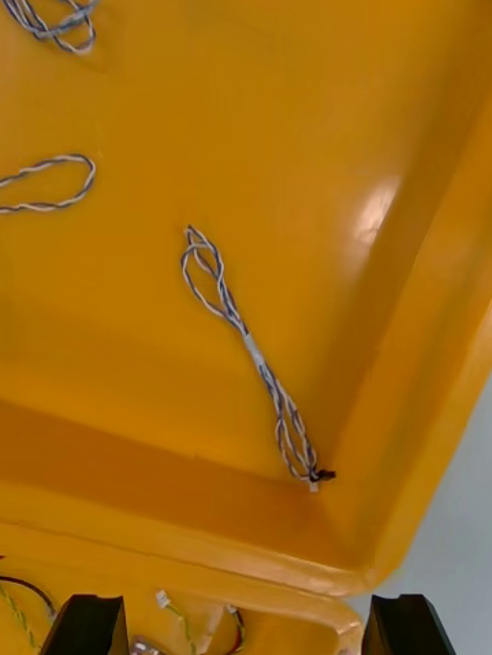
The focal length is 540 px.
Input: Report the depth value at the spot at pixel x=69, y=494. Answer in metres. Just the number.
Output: 0.210
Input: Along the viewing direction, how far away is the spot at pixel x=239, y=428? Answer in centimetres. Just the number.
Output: 28.2
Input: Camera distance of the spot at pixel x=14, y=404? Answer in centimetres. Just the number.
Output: 25.7
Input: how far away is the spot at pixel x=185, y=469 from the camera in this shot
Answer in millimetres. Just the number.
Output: 266
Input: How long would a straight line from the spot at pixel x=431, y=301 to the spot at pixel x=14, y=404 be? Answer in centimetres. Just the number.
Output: 20.7
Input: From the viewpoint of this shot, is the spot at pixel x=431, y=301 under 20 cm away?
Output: No.
